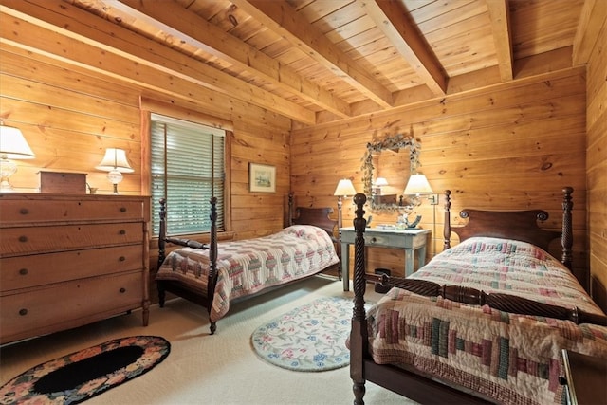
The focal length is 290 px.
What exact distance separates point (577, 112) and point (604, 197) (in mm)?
1264

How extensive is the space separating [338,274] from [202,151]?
2.62 metres

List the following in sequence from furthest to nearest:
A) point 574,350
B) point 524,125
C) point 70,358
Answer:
point 524,125, point 70,358, point 574,350

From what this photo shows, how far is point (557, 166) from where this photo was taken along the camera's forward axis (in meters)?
2.83

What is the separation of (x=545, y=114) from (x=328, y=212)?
2.77 m

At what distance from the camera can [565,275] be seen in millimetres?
2033

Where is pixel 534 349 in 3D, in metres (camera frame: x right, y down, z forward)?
(0.87, 0.55, 1.07)

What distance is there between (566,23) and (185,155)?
3.96 m

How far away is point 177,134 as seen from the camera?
3553 millimetres

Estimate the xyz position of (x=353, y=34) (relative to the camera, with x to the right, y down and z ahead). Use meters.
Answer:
(0.43, -1.46, 2.47)

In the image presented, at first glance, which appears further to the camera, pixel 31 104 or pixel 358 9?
pixel 31 104

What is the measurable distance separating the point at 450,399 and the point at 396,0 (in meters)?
2.42

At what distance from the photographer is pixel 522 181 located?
9.82 feet

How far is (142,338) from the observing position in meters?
2.38

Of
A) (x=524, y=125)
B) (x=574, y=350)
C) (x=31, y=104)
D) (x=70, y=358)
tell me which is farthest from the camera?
(x=524, y=125)

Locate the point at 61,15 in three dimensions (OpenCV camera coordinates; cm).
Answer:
(-177, -136, 208)

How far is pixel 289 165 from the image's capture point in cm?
501

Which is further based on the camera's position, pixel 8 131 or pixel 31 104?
pixel 31 104

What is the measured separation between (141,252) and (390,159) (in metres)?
3.16

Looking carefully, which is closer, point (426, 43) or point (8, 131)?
point (8, 131)

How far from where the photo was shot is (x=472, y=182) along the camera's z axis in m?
3.27

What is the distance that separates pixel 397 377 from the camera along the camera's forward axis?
1.38 m

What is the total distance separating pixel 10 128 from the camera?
2.16 m
